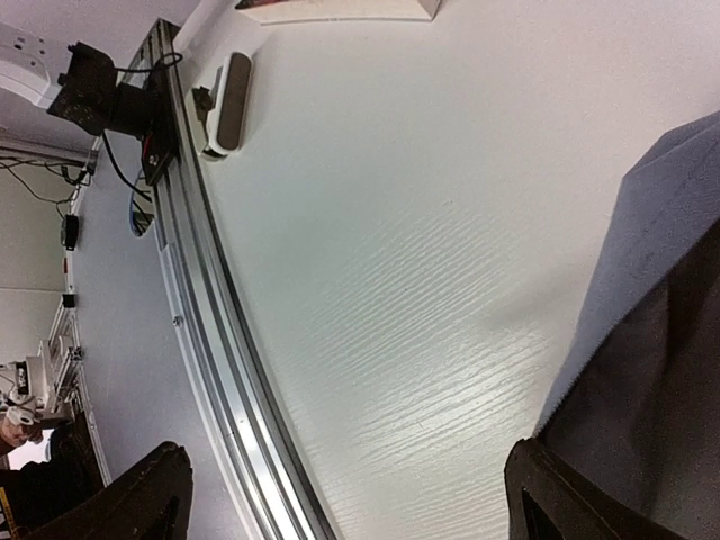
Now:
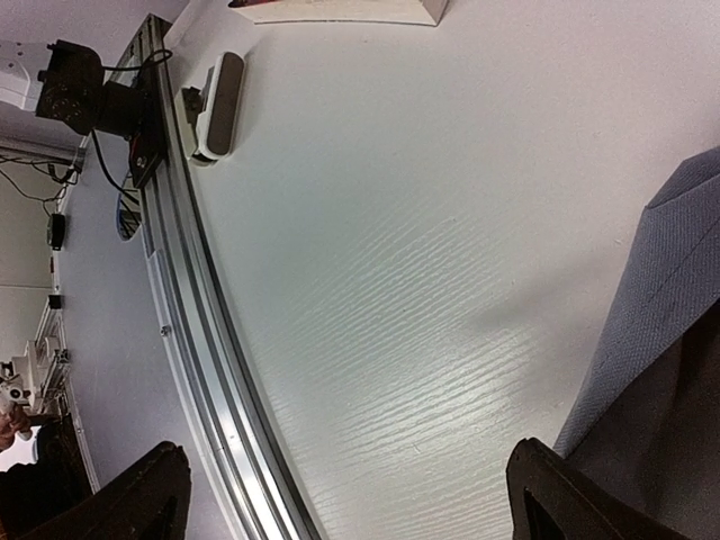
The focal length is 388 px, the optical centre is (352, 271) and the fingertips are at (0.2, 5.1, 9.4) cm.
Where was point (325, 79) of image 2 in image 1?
[328, 75]
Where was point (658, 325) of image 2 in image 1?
[636, 274]
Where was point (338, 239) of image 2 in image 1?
[343, 226]
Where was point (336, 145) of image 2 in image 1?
[339, 137]
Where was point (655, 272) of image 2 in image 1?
[633, 228]
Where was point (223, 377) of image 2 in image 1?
[234, 365]
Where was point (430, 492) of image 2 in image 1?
[441, 489]
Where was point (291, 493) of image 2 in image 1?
[307, 493]
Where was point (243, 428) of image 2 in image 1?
[257, 424]
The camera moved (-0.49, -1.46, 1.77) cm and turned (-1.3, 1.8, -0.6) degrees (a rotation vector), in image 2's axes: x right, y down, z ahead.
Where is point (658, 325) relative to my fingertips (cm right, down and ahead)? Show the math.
In image 1: (636, 274)
Lens distortion: too large to triangulate
Estimated depth: about 7.9 cm
Right of the camera: about 8.0 cm
Down from the camera: about 1.4 cm
Offset = (right, down, depth) - fingertips = (8.0, 1.4, 7.9) - (0.2, 5.1, 9.4) = (7.8, -3.7, -1.5) cm
Would the fingertips close on that exact spot? no
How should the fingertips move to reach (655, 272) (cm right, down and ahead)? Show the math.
In image 1: (633, 228)
Lens distortion: too large to triangulate
Estimated depth: about 8.8 cm
Right of the camera: about 8.7 cm
Down from the camera: about 0.0 cm
Offset = (right, down, depth) - fingertips = (8.7, 0.0, 8.8) - (0.2, 5.1, 9.4) = (8.5, -5.1, -0.6) cm
Would the fingertips close on that exact spot? no
